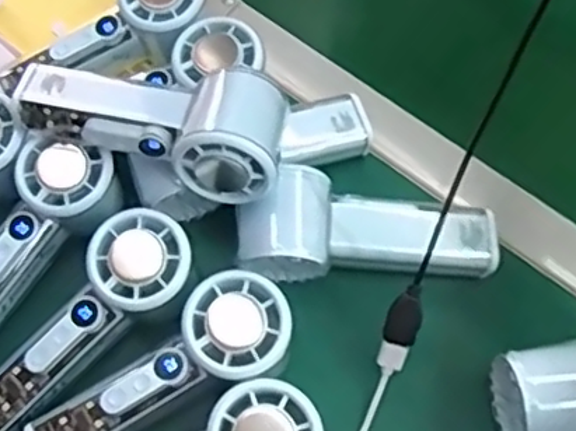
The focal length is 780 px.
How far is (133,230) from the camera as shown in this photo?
1.418 feet

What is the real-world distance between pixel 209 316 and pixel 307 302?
3.39 inches

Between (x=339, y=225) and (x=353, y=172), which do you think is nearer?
(x=339, y=225)

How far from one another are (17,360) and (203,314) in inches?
4.21

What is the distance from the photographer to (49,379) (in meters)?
0.425

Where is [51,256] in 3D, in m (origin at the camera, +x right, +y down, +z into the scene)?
(-0.143, 0.025, 0.466)

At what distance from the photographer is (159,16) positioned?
0.487 metres

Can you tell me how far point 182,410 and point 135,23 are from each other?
0.239 m

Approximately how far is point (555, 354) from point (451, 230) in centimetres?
8.7

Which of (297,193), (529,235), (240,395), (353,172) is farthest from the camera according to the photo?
(529,235)

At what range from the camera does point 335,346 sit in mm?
482

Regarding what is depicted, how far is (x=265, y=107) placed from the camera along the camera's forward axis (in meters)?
0.438

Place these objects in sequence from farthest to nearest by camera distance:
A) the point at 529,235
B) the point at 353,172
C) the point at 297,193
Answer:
the point at 529,235 → the point at 353,172 → the point at 297,193

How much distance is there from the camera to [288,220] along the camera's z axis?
448mm

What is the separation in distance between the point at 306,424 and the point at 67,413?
0.128 metres

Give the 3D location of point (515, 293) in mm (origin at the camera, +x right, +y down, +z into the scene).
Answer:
(131, 44, 476)

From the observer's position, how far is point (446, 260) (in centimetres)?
47.1

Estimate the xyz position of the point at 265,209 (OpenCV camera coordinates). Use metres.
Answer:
(-0.013, -0.004, 0.450)

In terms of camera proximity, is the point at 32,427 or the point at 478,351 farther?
the point at 478,351

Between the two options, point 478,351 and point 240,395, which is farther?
point 478,351

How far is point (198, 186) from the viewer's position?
439 mm

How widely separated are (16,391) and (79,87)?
172 millimetres

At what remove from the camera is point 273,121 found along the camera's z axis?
44.1cm
